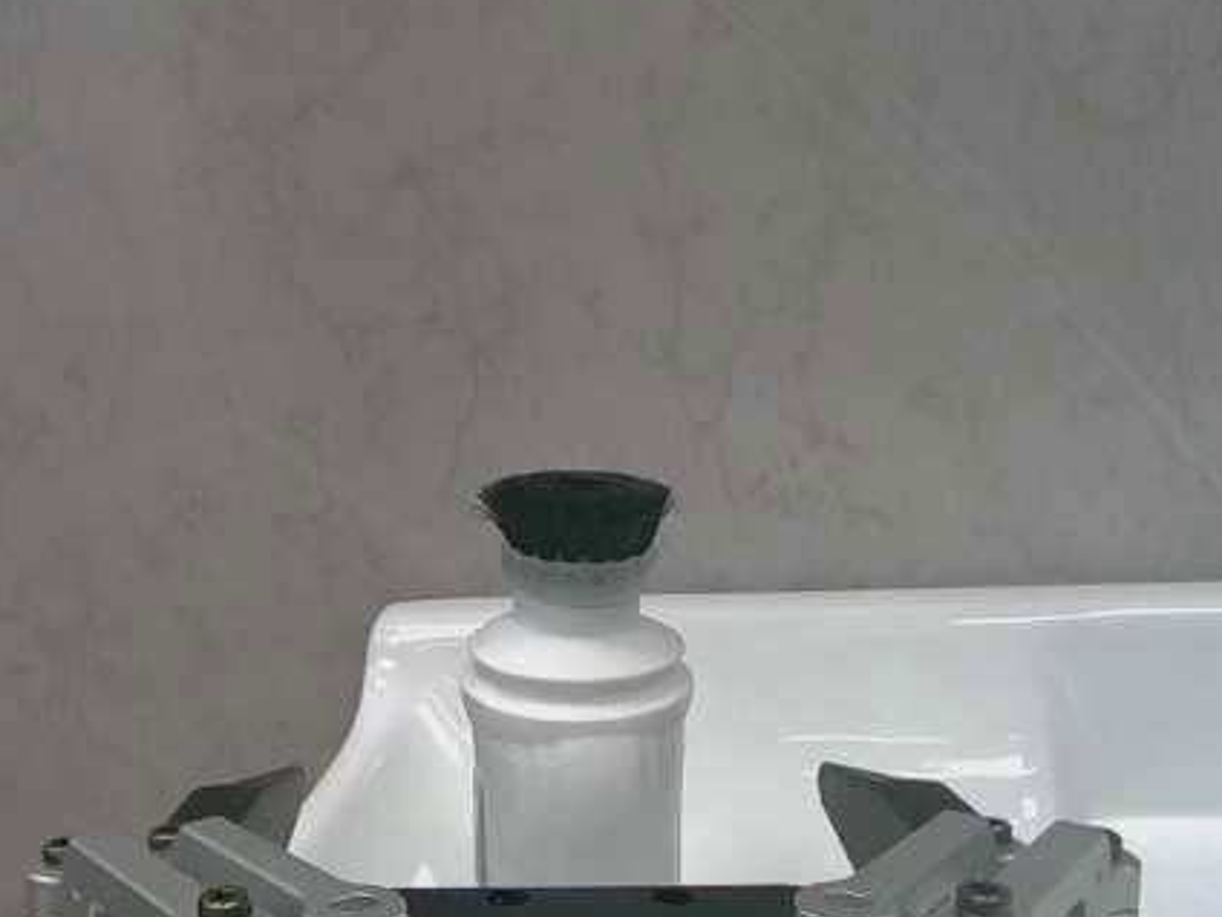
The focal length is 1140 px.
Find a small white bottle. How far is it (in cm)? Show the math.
Position in the image: (577, 725)
Endpoints: (462, 677), (690, 677)
Span in pixels = 690 - 462 = 228 px
Actual span ≈ 3.9 cm
Distance = focal length × actual span / span in pixels = 1140 × 3.9 / 228 = 19.5 cm
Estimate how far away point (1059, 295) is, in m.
0.33
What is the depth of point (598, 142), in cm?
34.8
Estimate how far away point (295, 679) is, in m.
0.41
